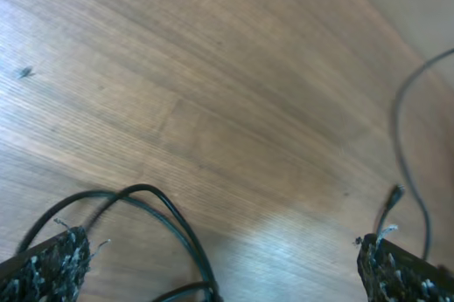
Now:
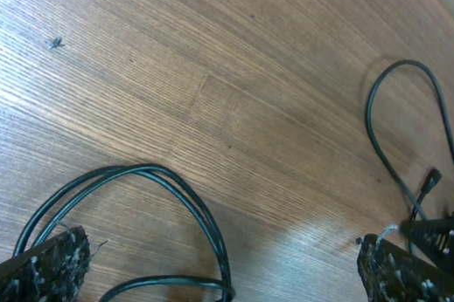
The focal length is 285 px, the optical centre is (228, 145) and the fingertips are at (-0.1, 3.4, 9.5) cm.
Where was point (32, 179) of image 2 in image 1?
[1, 207]
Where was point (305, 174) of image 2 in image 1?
[275, 190]
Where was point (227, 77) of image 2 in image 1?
[196, 101]
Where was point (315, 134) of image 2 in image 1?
[283, 153]
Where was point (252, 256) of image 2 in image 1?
[226, 273]
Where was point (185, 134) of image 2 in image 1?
[157, 157]
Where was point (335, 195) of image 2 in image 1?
[305, 210]
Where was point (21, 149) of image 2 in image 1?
out of view
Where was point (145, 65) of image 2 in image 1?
[116, 92]
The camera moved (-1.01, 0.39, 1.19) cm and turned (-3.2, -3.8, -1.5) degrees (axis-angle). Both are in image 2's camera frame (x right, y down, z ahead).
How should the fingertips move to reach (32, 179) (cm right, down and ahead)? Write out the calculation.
In image 1: (1, 207)
Lens distortion: small
Without the rotation = (1, 207) rotated by (3.2, 3.8, 1.5) degrees = (31, 183)
Shift in y = 183 - 179 = 4 px, too small to triangulate
Depth by eye ≈ 20.3 cm
Right of the camera = (x - centre x) × depth / focal length = (32 - 228) × 20.3 / 285 = -14.0 cm
Down from the camera = (y - centre y) × depth / focal length = (179 - 145) × 20.3 / 285 = 2.4 cm
Offset = (right, down, depth) - fingertips = (-14.0, 2.4, 20.3) - (-0.1, 3.4, 9.5) = (-13.9, -1.0, 10.8) cm
If I closed now, would that point be between the fingertips? no
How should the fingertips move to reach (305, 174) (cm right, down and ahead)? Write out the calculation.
In image 1: (275, 190)
Lens distortion: small
Without the rotation = (275, 190) rotated by (3.2, 3.8, 1.5) degrees = (293, 176)
Shift in x = 293 - 305 = -12 px
Pixels from centre = 293 - 228 = 65 px
Depth = (focal length × move right - pixels from centre × move ahead) / shift = (285 × (-1.01) - 65 × 1.19) / (-12) = (-287.85 - 77.35) / (-12) = -365.2 / (-12) = 30.4 cm
Right of the camera = (x - centre x) × depth / focal length = (305 - 228) × 30.4 / 285 = 8.2 cm
Down from the camera = (y - centre y) × depth / focal length = (174 - 145) × 30.4 / 285 = 3.1 cm
Offset = (right, down, depth) - fingertips = (8.2, 3.1, 30.4) - (-0.1, 3.4, 9.5) = (8.3, -0.3, 20.9) cm
If I closed now, would that point be between the fingertips? no
